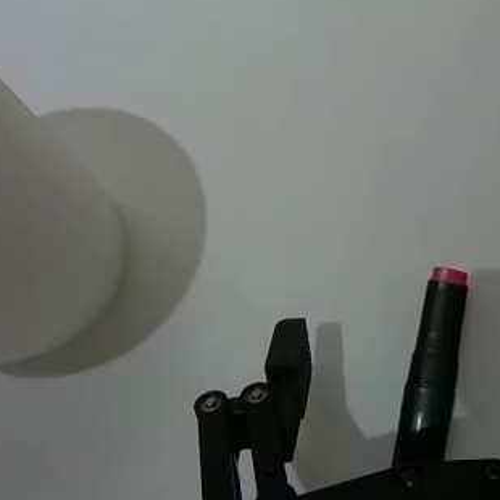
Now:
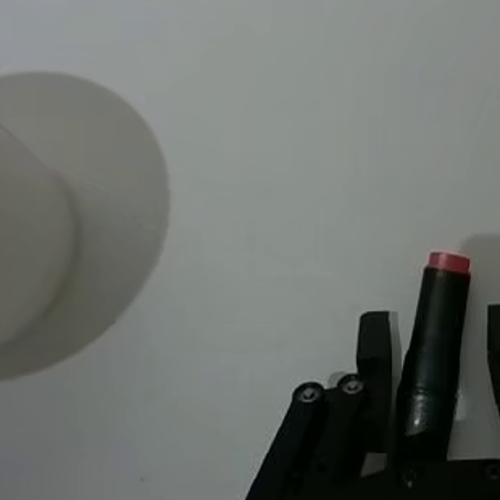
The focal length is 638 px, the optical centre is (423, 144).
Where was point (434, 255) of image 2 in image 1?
[437, 269]
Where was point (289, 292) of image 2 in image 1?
[311, 306]
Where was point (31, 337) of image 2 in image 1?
[84, 342]
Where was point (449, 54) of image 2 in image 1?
[454, 96]
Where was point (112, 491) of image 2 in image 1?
[153, 478]
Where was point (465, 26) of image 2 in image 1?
[468, 72]
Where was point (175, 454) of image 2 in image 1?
hidden
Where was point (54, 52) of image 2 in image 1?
[106, 90]
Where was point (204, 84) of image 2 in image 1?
[237, 121]
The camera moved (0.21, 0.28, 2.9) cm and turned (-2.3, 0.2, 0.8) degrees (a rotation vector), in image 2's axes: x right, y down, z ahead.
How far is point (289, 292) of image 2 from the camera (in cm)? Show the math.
Match in image 1: (311, 306)
Lens distortion: small
Corrected for the turn = (311, 306) rotated by (2.3, -0.2, -0.8) degrees = (312, 281)
Parallax in x = 312 - 289 = 23 px
Pixels from centre = 312 - 423 = -111 px
Depth = (focal length · move right - pixels from centre · move ahead) / parallax = (638 · 0.21 - (-111) · 2.9) / 23 = (133.98 - (-321.9)) / 23 = 455.88 / 23 = 19.8 cm
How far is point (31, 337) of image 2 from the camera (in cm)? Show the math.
Match in image 1: (84, 342)
Lens distortion: small
Corrected for the turn = (84, 342) rotated by (2.3, -0.2, -0.8) degrees = (88, 319)
Parallax in x = 88 - 31 = 57 px
Pixels from centre = 88 - 423 = -335 px
Depth = (focal length · move right - pixels from centre · move ahead) / parallax = (638 · 0.21 - (-335) · 2.9) / 57 = (133.98 - (-971.5)) / 57 = 1105.48 / 57 = 19.4 cm
